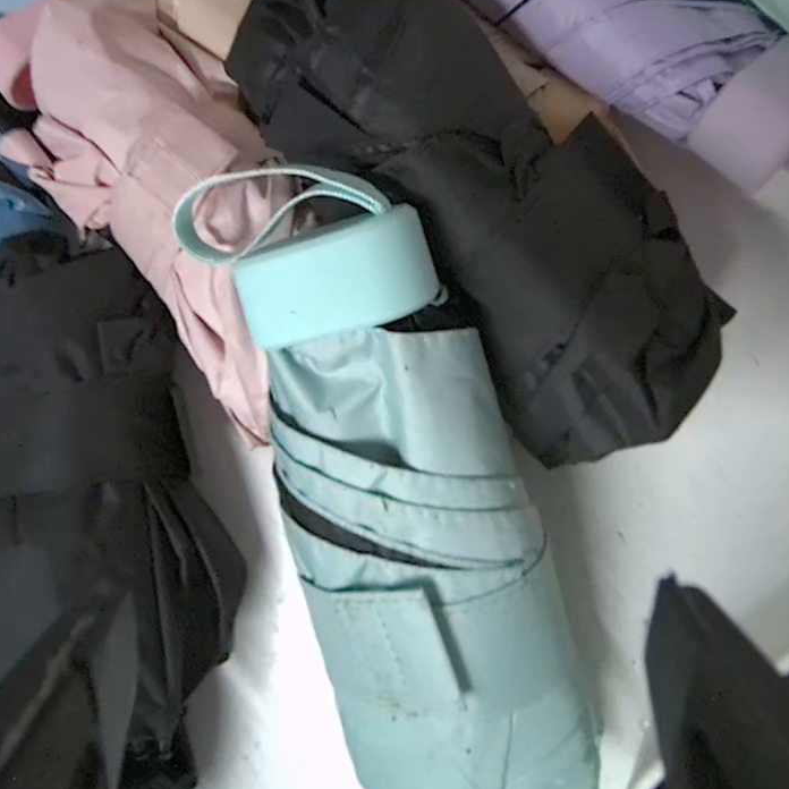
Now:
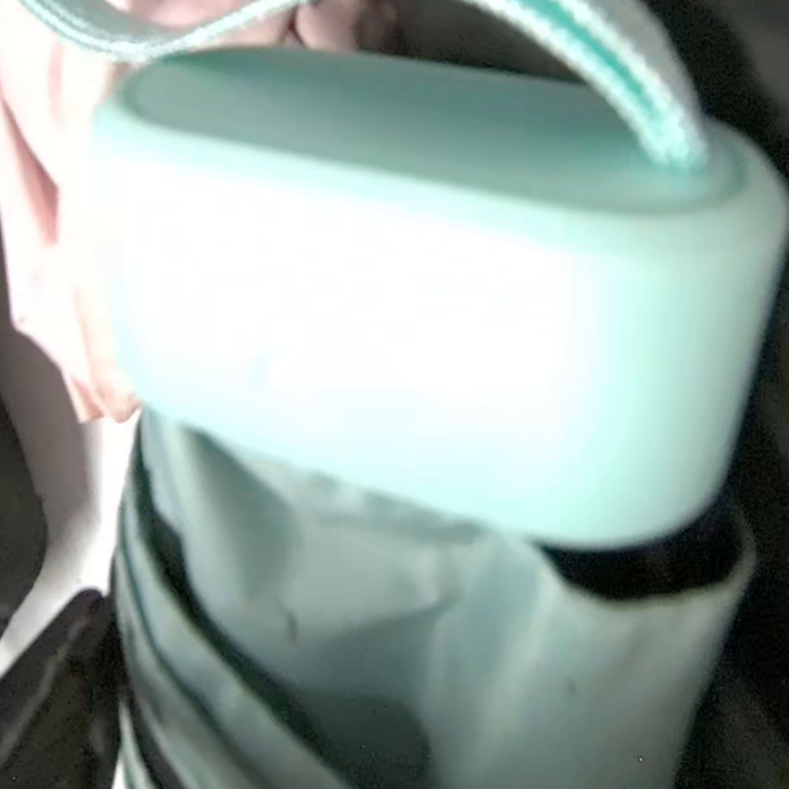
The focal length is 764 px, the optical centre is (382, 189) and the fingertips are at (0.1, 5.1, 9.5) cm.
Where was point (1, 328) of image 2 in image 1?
[204, 436]
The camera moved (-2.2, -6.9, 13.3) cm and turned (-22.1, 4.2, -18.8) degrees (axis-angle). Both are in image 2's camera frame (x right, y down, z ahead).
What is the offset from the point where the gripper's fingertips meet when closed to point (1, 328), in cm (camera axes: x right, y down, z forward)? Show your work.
Match in image 1: (204, 436)
Lens distortion: small, but non-square pixels can throw off triangulation
Estimated depth ≈ 15.0 cm
Right of the camera ≈ -7.5 cm
Down from the camera ≈ 2.5 cm
From the fingertips = (right, down, depth) − fingertips = (-7.5, 2.5, 15.0) − (0.1, 5.1, 9.5) = (-7.6, -2.6, 5.5) cm
Is that point where the fingertips would close? no
